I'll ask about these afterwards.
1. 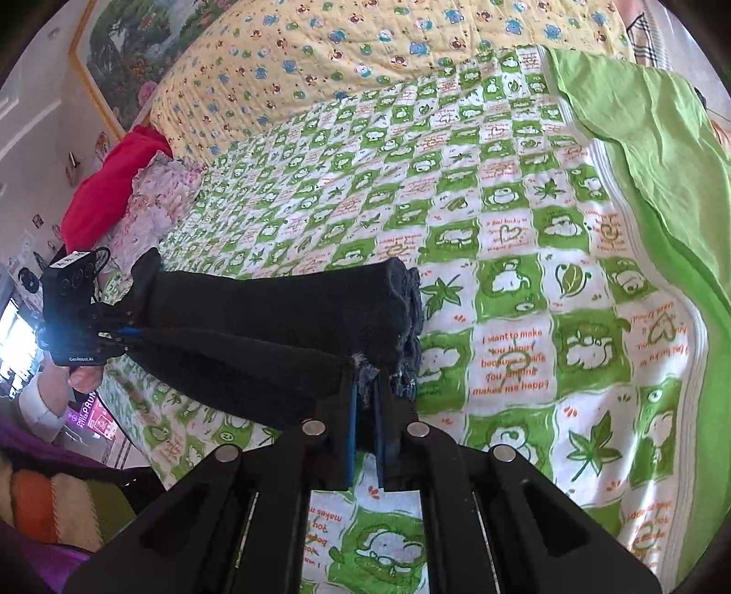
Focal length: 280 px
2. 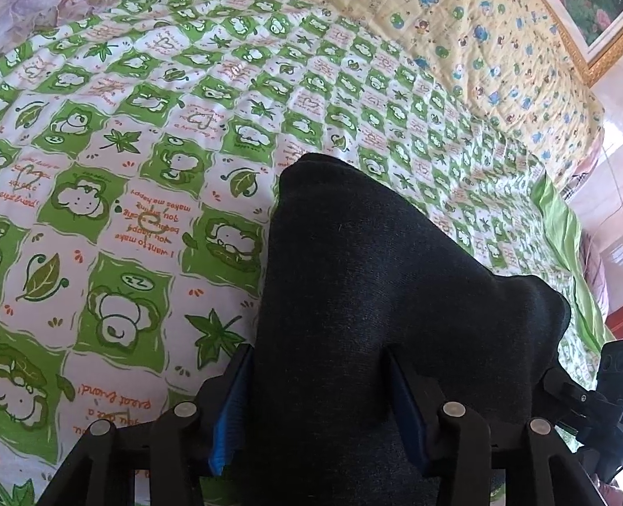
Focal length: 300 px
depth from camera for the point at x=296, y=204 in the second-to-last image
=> roughly 38.1 cm
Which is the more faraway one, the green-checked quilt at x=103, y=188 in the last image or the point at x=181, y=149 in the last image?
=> the point at x=181, y=149 in the last image
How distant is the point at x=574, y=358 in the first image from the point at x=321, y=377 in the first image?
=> roughly 12.2 cm
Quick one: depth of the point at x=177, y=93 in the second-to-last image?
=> roughly 52.2 cm
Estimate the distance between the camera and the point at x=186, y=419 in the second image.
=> roughly 6.7 cm
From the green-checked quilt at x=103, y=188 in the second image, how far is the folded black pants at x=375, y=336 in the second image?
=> roughly 14.7 cm
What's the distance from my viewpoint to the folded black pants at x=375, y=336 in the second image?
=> roughly 10.8 cm
